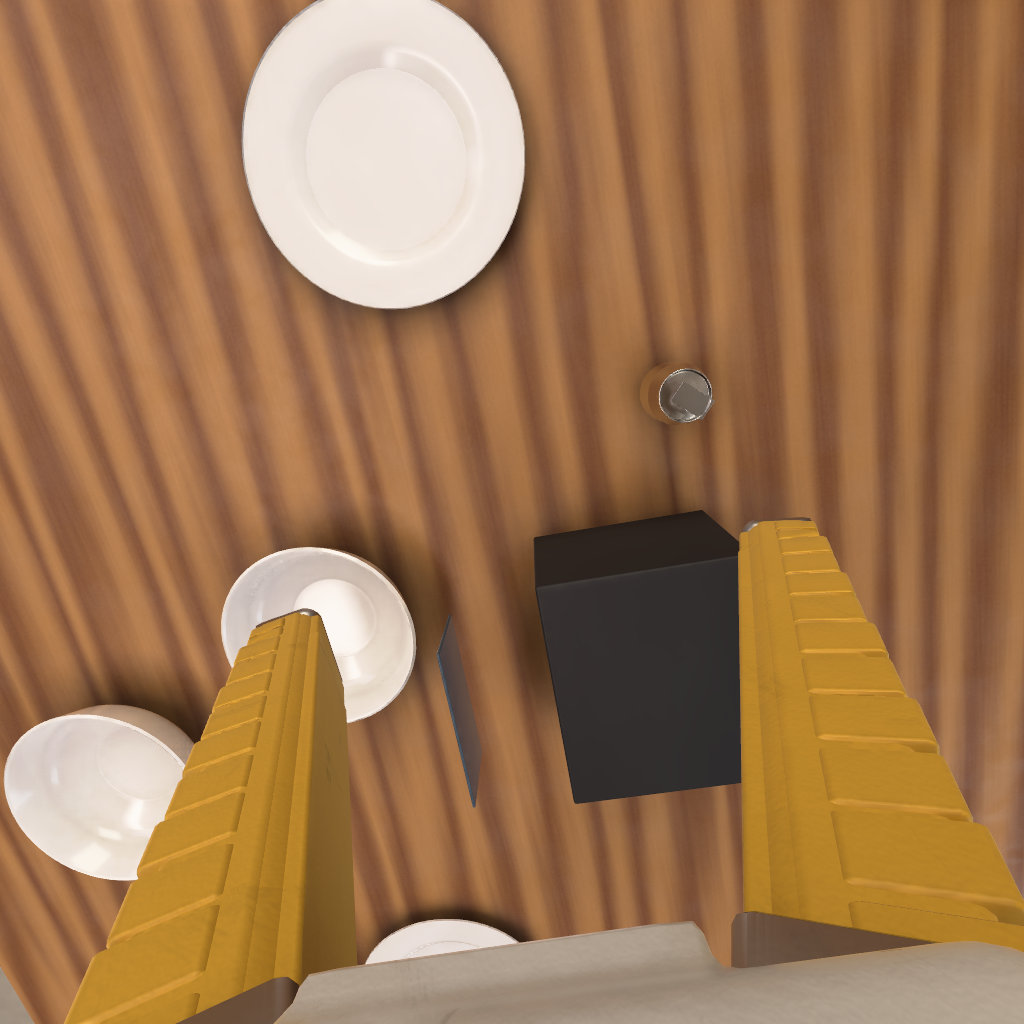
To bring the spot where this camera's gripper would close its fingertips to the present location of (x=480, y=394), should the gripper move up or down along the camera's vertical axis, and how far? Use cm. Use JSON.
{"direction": "up", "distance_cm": 11.4}

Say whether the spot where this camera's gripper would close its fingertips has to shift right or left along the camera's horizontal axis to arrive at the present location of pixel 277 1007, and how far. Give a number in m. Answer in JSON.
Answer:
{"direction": "left", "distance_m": 0.028}

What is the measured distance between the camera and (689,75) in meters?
0.349

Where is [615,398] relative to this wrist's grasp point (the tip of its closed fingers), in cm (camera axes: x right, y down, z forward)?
(6.9, -11.0, 23.7)

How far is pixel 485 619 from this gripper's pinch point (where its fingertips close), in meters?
0.293

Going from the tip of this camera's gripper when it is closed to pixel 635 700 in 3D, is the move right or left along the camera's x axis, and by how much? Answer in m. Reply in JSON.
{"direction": "right", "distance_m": 0.072}

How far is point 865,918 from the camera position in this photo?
51mm

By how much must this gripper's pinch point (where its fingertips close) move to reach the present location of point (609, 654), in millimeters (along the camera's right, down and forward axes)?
(54, 59, 180)

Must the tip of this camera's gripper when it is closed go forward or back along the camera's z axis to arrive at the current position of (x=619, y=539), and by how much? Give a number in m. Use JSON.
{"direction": "forward", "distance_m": 0.224}

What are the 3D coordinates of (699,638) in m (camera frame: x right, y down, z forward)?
(0.114, 0.077, 0.341)

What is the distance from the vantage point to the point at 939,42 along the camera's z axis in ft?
1.120

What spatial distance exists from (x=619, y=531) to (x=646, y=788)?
0.568 ft

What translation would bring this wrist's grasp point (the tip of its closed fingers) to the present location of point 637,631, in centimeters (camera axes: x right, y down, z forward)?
(7.1, 4.4, 17.5)

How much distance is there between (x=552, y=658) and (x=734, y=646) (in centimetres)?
11.1

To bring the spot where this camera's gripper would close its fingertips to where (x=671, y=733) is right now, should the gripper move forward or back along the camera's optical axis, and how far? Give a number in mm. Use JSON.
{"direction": "forward", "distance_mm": 193}

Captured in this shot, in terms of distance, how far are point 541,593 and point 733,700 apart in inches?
5.55

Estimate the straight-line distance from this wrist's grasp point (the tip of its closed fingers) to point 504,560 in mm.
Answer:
272

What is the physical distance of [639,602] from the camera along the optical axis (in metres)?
0.336

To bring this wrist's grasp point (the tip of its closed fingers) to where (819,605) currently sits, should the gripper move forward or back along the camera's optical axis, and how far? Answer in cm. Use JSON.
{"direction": "back", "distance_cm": 6.3}

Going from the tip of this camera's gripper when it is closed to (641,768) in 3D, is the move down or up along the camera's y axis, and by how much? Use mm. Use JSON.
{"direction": "down", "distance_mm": 140}
